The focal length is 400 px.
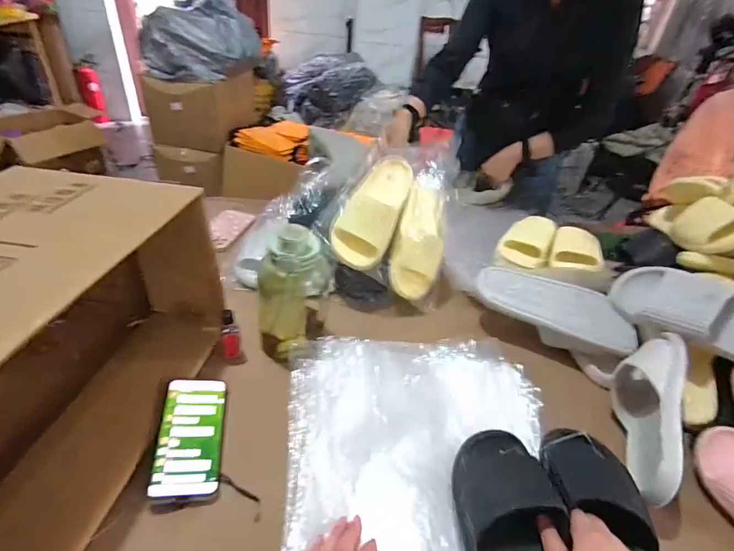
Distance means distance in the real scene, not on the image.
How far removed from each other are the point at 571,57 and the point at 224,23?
1.838 m

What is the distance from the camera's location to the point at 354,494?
487 mm

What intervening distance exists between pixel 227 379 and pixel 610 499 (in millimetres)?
515

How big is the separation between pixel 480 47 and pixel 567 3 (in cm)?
23.7

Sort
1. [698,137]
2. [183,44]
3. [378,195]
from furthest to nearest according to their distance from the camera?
1. [183,44]
2. [698,137]
3. [378,195]

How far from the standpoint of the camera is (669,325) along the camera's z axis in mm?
670

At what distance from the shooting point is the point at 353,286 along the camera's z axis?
0.816 meters

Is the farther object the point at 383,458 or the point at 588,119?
the point at 588,119

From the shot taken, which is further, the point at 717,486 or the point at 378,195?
the point at 378,195

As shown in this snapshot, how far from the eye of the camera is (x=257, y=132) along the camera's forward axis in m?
2.356

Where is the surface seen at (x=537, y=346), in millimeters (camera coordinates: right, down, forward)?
(327, 137, 775)

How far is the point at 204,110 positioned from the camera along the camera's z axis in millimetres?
2266

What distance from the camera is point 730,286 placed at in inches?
26.24

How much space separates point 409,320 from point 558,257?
1.246 feet

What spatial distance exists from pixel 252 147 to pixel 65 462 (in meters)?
2.127

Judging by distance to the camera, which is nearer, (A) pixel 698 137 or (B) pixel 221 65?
(A) pixel 698 137

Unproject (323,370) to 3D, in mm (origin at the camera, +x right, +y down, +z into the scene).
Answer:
(-61, 133, 566)

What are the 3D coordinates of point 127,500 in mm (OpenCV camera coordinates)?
(-279, 261, 469)

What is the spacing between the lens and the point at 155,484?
46.4 centimetres

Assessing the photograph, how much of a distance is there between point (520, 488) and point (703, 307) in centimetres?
44.3

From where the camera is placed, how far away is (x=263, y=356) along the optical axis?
0.645 m

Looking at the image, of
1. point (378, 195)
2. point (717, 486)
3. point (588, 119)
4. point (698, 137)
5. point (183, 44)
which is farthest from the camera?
point (183, 44)

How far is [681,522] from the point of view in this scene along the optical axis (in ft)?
1.729
